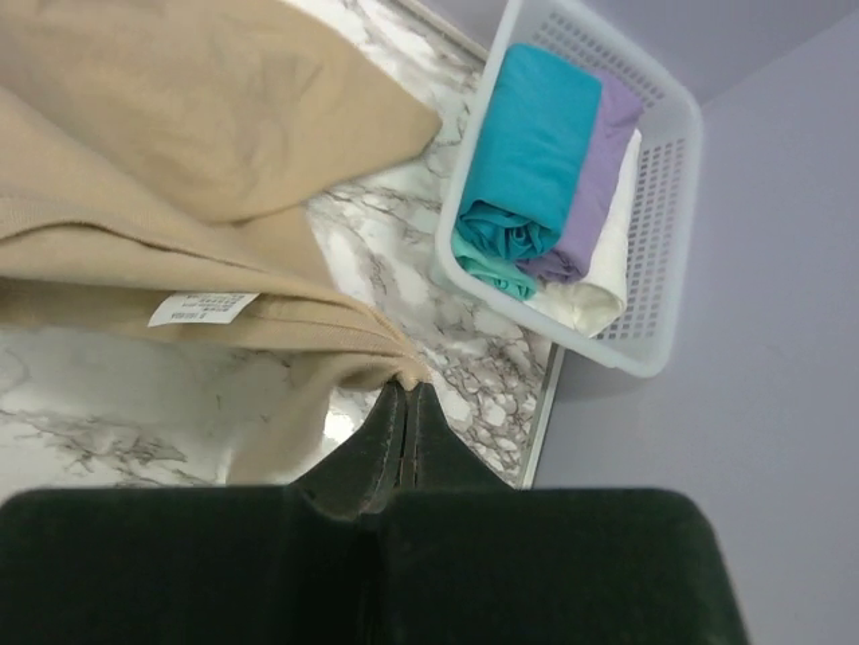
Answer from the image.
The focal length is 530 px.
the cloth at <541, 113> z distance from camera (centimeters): 46.8
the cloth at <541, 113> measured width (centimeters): 9.7
